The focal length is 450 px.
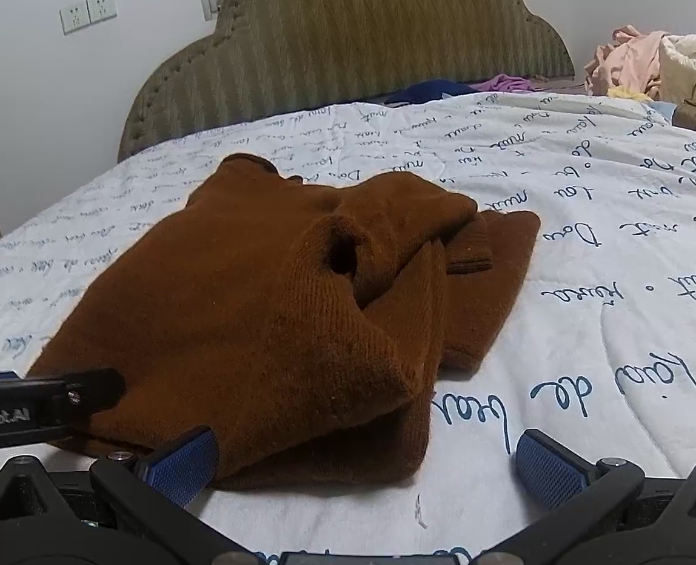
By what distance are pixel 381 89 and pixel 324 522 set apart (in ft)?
5.335

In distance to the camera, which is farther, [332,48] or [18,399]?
[332,48]

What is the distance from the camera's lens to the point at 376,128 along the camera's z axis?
0.629 metres

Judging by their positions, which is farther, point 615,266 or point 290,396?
point 615,266

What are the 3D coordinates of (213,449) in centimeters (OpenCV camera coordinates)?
(-4.1, 5.0, 12.6)

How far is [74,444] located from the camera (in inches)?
5.68

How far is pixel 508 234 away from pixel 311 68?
53.82 inches

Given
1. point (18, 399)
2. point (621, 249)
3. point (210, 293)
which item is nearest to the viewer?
point (18, 399)

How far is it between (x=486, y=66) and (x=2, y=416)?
2021 millimetres

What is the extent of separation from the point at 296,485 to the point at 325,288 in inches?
2.49

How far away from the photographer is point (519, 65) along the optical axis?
1816mm

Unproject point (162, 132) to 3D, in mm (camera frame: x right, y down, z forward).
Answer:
(-560, -460, 1235)

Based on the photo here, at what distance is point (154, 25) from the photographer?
1140 millimetres

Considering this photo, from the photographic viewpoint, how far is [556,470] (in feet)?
0.310

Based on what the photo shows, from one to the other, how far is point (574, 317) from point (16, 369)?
1.049 feet

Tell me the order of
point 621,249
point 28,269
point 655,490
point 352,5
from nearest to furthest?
point 655,490 → point 621,249 → point 28,269 → point 352,5

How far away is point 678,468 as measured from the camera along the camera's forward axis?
0.347 feet

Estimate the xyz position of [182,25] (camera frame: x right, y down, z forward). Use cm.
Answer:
(-52.1, -81.8, 118.6)

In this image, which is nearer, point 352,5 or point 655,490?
point 655,490

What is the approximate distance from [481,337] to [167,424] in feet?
0.399

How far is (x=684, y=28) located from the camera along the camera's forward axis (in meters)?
1.383

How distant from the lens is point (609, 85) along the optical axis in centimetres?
79.7

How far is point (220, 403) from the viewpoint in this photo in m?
0.146
